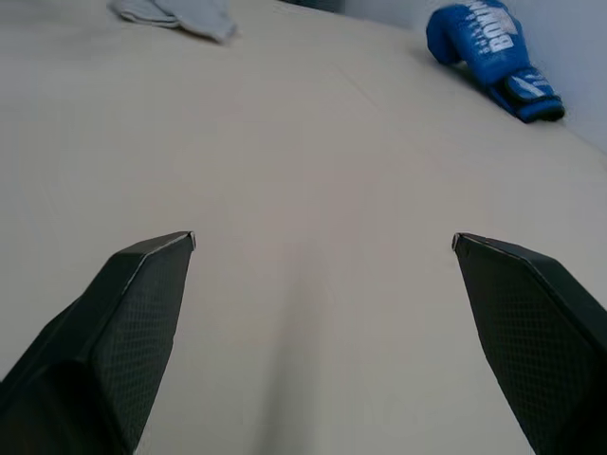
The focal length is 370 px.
Taking 50 centimetres as the threshold, is the point at (151,31) beyond it from the camera? no
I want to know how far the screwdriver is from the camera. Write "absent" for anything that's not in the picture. absent
Checking: how far is the boxing glove from my camera right now? Write "absent" for anything that's not in the picture. 60 centimetres
Is the point at (296,414) less than 6 centimetres out from the lens? no
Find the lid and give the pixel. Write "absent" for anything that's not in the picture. absent
